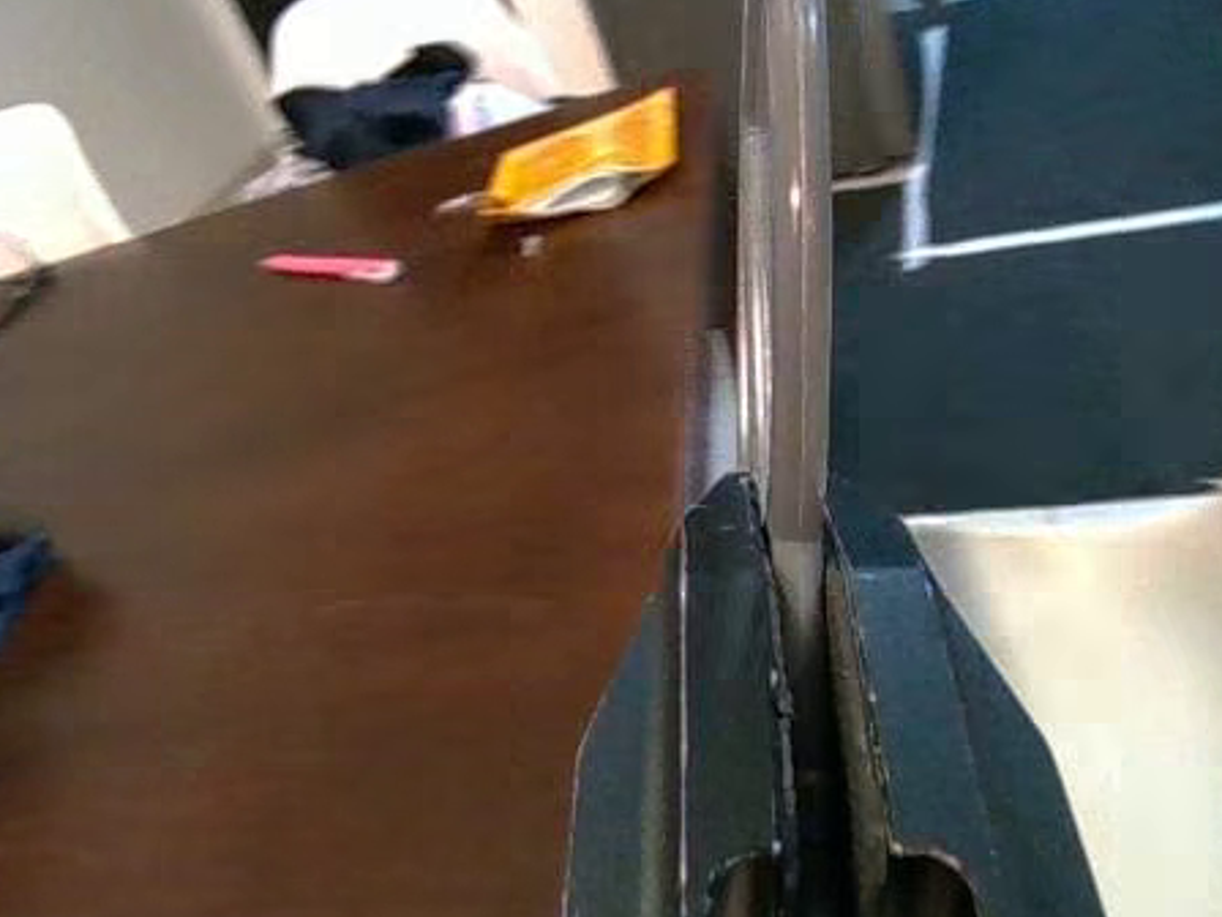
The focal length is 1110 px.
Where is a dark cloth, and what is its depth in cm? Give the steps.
Pixel: (347, 126)
Edges: (299, 136), (467, 81)
Apparent span = √((467 − 299)² + (136 − 81)²) = 177 px
Physical span ≈ 18.3 cm
Distance = focal length × physical span ÷ apparent span = 1110 × 18.3 ÷ 177 = 114.8 cm
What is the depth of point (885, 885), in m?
0.07
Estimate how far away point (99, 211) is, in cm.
100.4
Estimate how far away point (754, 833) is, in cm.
6.4
